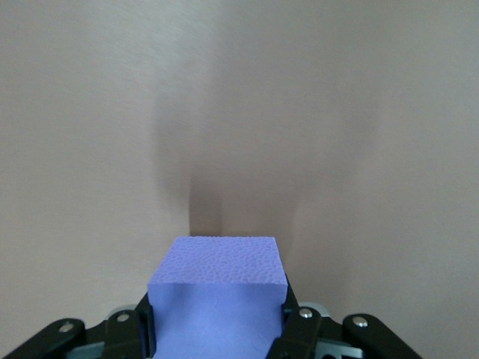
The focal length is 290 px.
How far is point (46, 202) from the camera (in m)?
0.188
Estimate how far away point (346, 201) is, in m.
0.203
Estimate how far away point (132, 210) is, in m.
0.193
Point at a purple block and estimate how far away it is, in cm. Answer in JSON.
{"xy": [217, 288], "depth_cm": 12.2}
